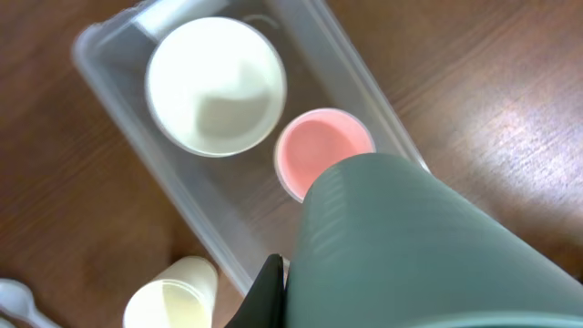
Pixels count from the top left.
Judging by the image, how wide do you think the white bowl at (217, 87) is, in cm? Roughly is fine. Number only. 12
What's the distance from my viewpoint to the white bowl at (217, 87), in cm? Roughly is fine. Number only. 28
